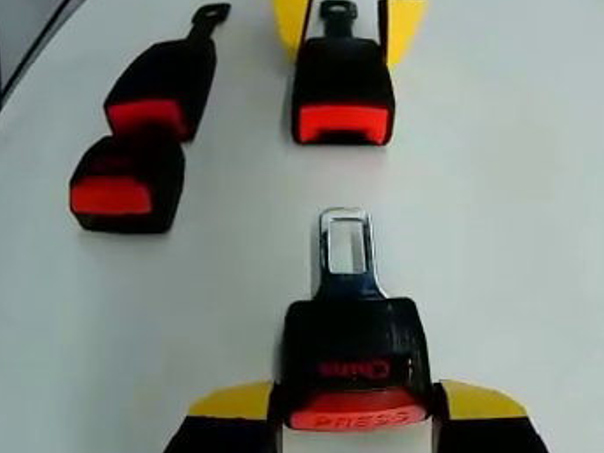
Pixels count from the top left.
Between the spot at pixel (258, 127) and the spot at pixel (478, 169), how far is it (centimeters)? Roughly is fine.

approximately 12 cm

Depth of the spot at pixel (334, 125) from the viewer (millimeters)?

approximately 179 mm

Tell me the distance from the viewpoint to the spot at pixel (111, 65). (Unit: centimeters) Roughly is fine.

approximately 25 cm

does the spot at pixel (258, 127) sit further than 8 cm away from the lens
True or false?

true

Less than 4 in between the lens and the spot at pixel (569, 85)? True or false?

false

